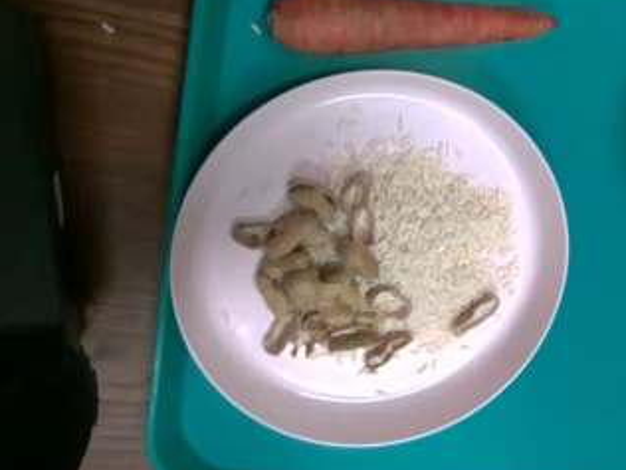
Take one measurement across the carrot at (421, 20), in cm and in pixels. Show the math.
Actual size ~ 12.7 cm
Edges: (270, 20), (553, 20)
Apparent size = 553 - 270 = 283 px
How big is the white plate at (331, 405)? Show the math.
Actual size ~ 18.8 cm
Edges: (171, 258), (567, 258)
Apparent size = 567 - 171 = 396 px
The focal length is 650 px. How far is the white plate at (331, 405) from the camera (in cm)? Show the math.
Distance from the camera = focal length * actual size / apparent size = 650 * 18.8 / 396 = 30.9 cm
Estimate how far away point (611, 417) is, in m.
0.364
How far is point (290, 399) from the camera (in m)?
0.318
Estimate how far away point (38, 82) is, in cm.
27.2
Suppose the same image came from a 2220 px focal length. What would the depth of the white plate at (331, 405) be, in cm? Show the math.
Distance from the camera = focal length * actual size / apparent size = 2220 * 18.8 / 396 = 105.4 cm
